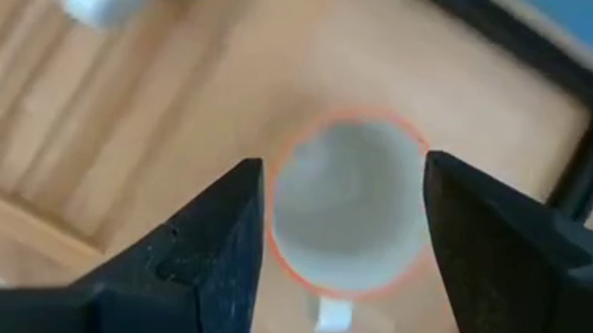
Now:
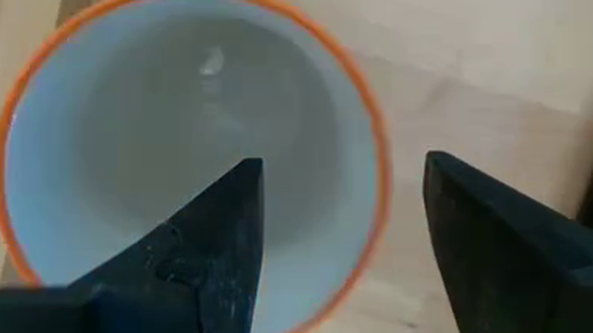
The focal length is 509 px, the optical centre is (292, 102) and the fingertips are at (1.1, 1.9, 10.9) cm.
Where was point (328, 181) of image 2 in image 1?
[377, 230]
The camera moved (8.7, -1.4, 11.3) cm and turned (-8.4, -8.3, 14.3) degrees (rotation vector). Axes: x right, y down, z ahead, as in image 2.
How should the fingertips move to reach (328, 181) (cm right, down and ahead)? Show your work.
In image 1: (377, 230)
Lens distortion: small
Without the rotation = (377, 230) rotated by (8.4, 8.3, -14.3) degrees = (472, 123)
Parallax in x = 472 − 328 = 144 px
Pixels from centre = 472 − 292 = 180 px
Depth = (focal length × move right − pixels from centre × move ahead) / parallax = (509 × 8.7 − 180 × 11.3) / 144 = (4428.3 − 2034) / 144 = 2394.3 / 144 = 16.6 cm
Right of the camera = (x − centre x) × depth / focal length = (328 − 292) × 16.6 / 509 = 1.2 cm
Down from the camera = (y − centre y) × depth / focal length = (181 − 102) × 16.6 / 509 = 2.6 cm
From the fingertips = (right, down, depth) − fingertips = (1.2, 2.6, 16.6) − (1.1, 1.9, 10.9) = (0.1, 0.7, 5.7) cm
Would the fingertips close on that exact spot? no
